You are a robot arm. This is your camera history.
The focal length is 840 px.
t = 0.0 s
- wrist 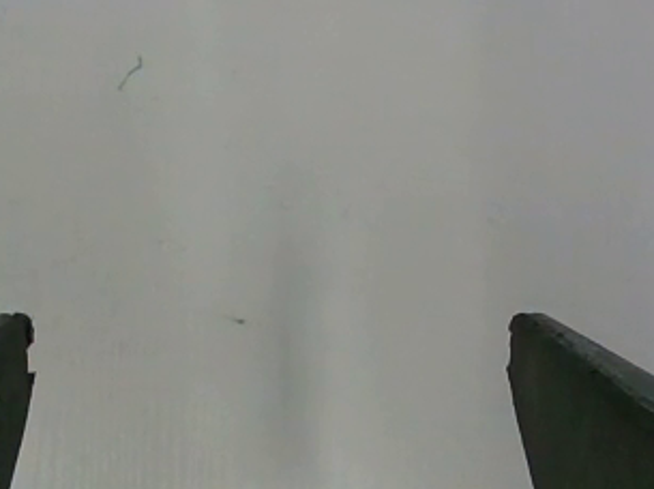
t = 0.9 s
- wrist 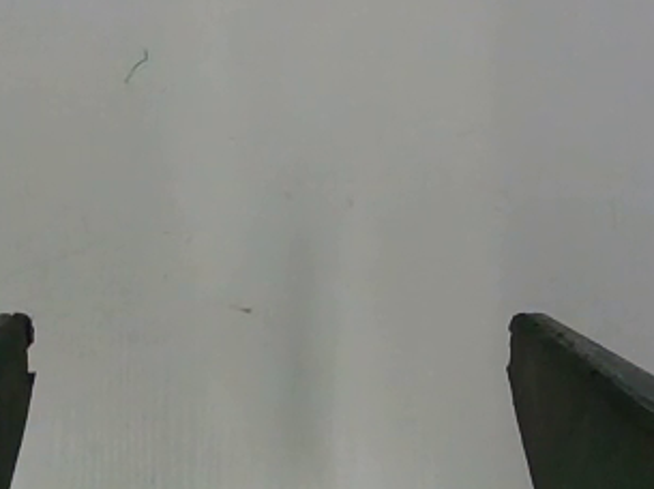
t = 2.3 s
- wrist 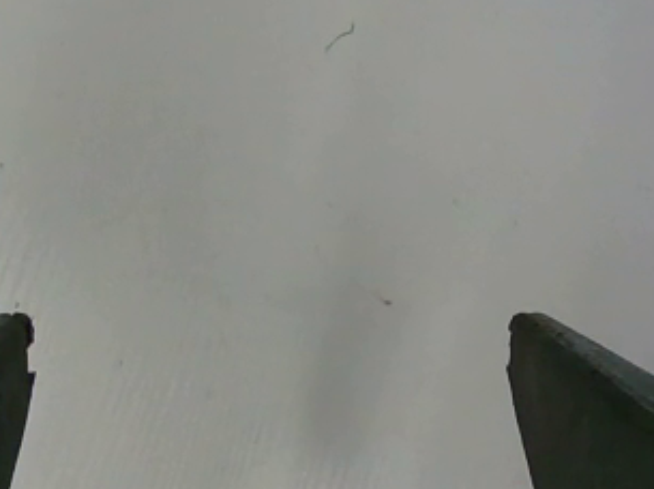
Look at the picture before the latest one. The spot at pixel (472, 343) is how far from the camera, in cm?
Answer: 34 cm
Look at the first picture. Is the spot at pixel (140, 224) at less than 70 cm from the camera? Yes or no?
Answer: Yes
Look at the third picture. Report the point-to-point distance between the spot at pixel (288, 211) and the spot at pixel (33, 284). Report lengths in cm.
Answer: 10 cm
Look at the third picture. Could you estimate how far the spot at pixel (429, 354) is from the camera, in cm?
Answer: 33 cm
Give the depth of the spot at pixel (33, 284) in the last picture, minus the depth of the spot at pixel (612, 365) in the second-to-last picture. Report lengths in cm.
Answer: 20 cm
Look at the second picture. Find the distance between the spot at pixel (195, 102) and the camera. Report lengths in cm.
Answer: 34 cm
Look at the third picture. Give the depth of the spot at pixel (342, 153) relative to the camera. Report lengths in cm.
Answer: 34 cm
